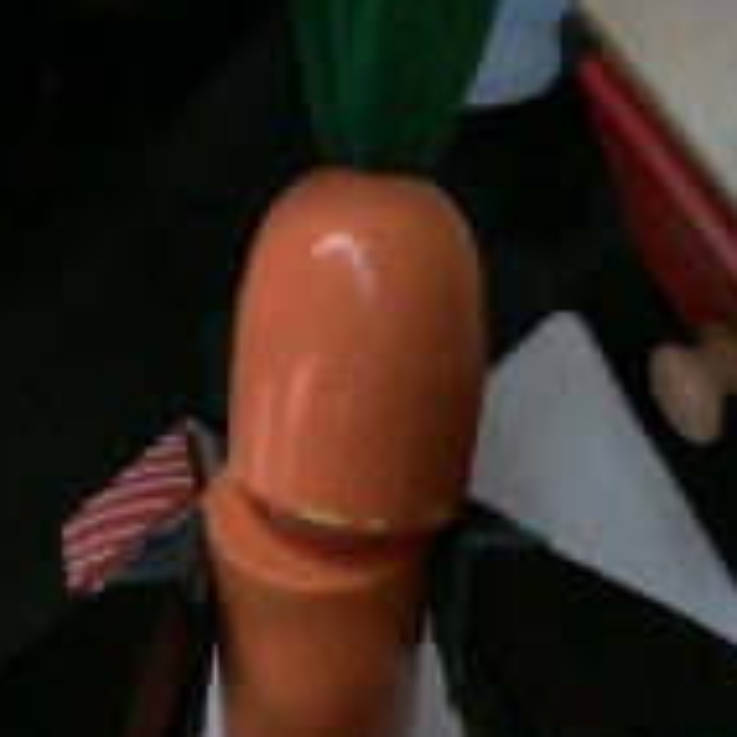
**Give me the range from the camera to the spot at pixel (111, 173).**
about 17.9 inches

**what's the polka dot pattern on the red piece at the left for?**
the red piece at the left has pale stripes rather than polka dots, and its purpose isn't clear from the photo.

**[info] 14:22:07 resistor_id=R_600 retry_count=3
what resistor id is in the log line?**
R_600

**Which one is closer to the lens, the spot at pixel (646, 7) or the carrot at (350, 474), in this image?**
the carrot at (350, 474)

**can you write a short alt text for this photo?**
a shiny toy carrot seen up close between two dark gripper jaws.

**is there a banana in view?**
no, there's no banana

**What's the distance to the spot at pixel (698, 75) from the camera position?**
about 7.6 inches

